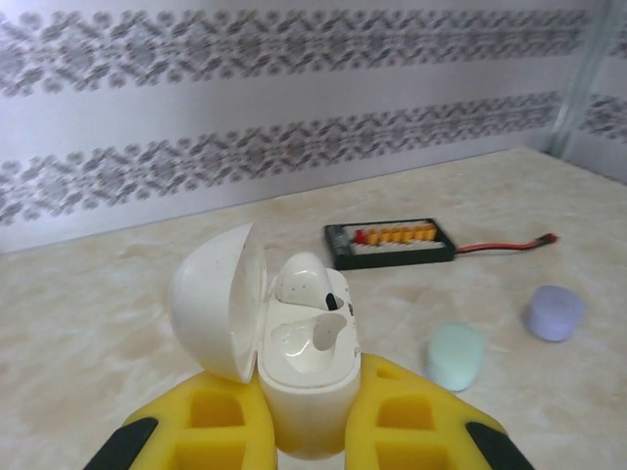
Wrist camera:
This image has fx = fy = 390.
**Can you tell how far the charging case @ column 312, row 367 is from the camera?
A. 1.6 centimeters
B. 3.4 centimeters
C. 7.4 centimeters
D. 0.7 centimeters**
C.

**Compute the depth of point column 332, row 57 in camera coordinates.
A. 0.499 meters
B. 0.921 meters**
A.

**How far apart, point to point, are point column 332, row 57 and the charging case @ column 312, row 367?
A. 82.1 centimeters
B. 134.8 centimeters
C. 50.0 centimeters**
C.

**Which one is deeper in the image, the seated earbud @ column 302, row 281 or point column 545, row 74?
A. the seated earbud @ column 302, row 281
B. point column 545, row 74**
B.

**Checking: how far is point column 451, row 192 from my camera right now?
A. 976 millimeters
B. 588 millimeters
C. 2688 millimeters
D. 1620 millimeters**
B.

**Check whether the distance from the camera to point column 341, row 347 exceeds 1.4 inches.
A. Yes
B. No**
A.

